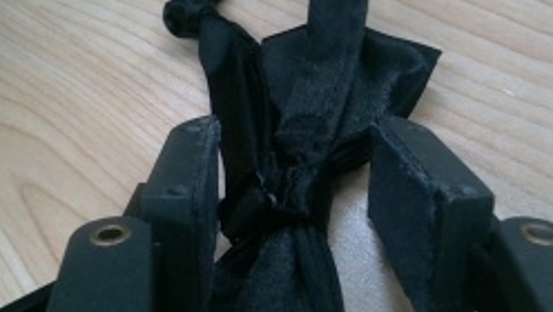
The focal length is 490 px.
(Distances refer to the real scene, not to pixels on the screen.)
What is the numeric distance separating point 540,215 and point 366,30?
54mm

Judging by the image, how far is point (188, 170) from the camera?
76 mm

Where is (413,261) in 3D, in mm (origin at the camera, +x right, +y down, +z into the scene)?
(21, 16, 76)

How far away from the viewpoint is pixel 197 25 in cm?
14.3

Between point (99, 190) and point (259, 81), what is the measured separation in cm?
5.4

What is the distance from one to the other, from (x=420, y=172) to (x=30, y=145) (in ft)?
0.38

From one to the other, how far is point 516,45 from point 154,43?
10.4 cm

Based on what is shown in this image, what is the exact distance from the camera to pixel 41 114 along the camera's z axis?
146 millimetres

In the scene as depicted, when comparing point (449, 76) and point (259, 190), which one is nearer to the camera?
point (259, 190)

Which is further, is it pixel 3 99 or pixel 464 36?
pixel 3 99

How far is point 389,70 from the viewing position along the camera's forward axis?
103mm

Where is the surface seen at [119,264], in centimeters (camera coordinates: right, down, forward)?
(-2.0, 1.4, 6.2)

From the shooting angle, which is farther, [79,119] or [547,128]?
[79,119]

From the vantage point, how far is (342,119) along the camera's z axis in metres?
0.10

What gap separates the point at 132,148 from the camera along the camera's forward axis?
133 mm

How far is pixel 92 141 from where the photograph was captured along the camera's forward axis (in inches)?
5.40

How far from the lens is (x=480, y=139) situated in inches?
4.52
